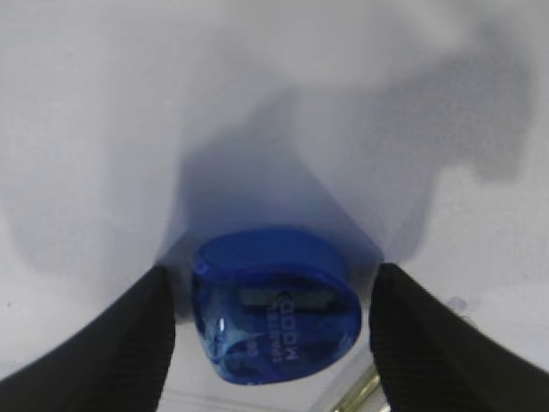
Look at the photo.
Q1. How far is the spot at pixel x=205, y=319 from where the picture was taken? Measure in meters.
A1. 0.105 m.

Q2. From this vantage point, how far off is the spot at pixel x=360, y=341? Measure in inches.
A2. 5.2 in.

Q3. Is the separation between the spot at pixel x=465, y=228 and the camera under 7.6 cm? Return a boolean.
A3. False

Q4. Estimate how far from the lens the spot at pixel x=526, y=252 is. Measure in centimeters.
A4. 12.0 cm.

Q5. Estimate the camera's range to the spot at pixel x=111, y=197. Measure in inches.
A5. 4.2 in.

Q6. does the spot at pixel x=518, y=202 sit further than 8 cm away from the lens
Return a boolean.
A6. True

